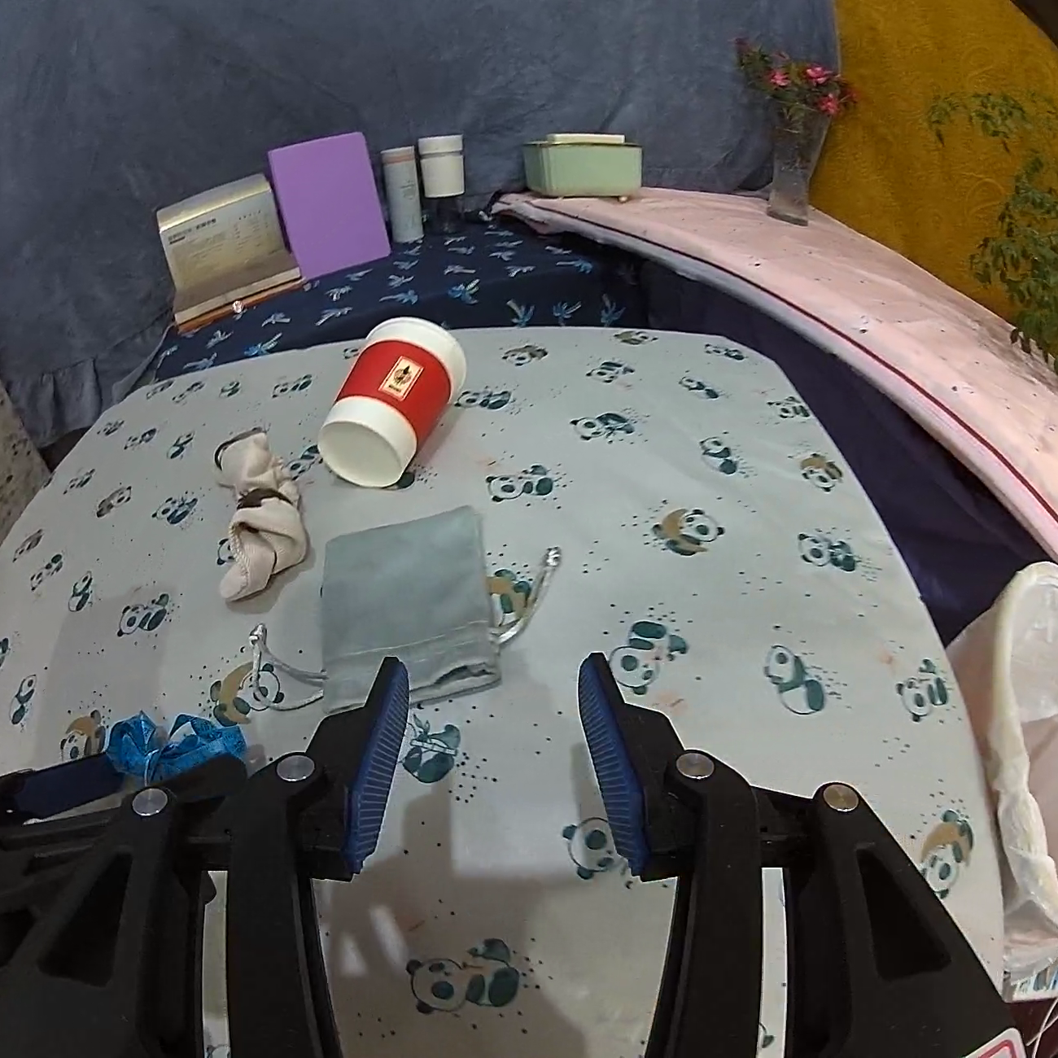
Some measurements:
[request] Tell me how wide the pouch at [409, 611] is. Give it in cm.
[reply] 7.7cm
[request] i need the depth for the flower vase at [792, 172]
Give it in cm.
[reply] 68.5cm
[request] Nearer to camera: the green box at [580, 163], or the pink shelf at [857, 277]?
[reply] The pink shelf
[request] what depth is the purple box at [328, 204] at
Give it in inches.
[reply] 25.0in
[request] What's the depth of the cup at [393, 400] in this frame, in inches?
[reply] 9.8in
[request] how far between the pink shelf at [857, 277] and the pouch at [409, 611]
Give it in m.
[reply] 0.720m
